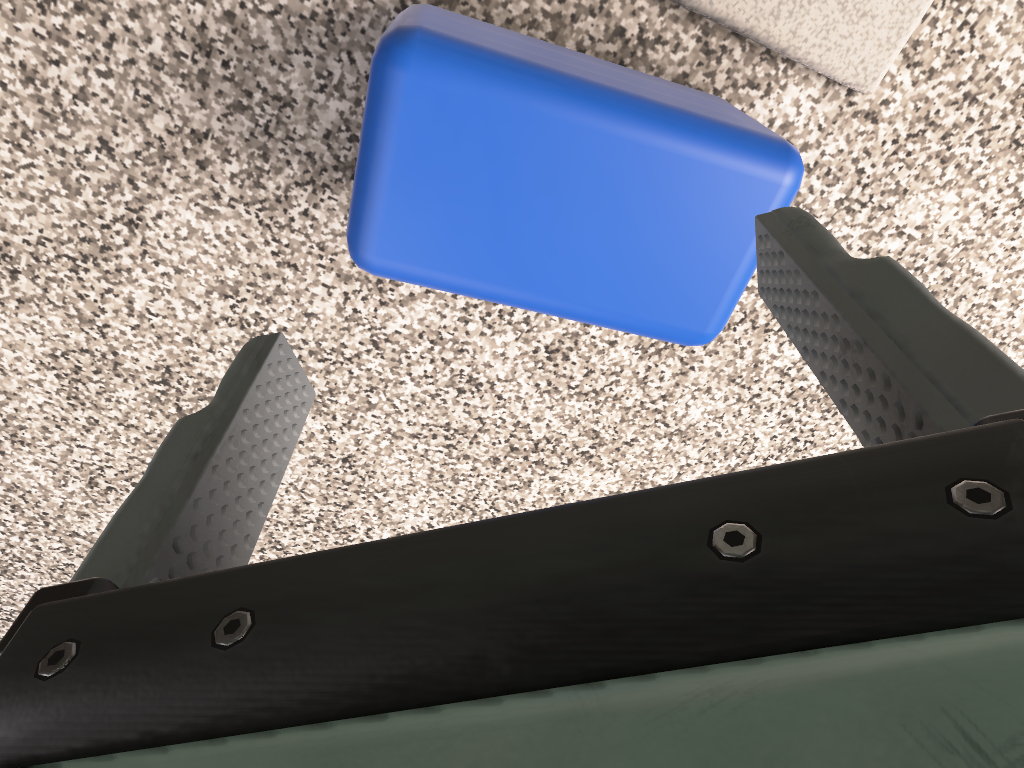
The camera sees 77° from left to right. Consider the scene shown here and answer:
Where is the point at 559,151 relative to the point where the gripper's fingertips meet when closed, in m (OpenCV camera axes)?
(0.017, -0.072, 0.092)

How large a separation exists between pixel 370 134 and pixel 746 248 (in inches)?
6.31

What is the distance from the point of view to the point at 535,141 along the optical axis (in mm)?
241

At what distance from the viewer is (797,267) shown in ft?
0.387

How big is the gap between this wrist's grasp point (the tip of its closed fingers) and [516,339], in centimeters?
26.8

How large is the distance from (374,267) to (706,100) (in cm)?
17.1

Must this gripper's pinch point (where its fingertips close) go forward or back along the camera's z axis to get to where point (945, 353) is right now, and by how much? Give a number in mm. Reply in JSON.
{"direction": "back", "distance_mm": 64}

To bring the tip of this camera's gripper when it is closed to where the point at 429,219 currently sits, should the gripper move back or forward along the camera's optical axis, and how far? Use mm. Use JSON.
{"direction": "forward", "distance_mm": 104}

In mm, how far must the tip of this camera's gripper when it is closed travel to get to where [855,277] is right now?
72

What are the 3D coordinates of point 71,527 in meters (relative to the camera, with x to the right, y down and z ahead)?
(-0.339, 0.111, 0.493)

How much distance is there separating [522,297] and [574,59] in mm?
106

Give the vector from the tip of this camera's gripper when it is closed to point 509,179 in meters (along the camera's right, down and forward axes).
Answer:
(-0.002, -0.063, 0.097)

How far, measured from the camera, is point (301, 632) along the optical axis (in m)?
0.063

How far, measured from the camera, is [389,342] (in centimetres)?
41.5

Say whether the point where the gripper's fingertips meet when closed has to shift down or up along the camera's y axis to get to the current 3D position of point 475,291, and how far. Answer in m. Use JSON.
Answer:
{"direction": "up", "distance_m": 0.023}

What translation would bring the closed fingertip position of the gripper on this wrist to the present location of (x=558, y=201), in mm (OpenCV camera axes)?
(18, -56, 103)

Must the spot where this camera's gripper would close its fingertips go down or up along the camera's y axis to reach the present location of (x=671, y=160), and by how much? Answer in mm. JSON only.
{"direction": "up", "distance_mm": 70}

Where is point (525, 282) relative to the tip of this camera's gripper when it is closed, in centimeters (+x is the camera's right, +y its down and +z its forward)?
(0.5, -2.7, 12.3)

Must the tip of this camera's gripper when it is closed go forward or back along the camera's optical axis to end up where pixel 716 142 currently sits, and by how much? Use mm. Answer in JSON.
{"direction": "forward", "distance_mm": 96}

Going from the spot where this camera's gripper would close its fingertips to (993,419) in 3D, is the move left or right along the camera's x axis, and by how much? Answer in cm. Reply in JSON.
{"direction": "right", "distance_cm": 5.6}
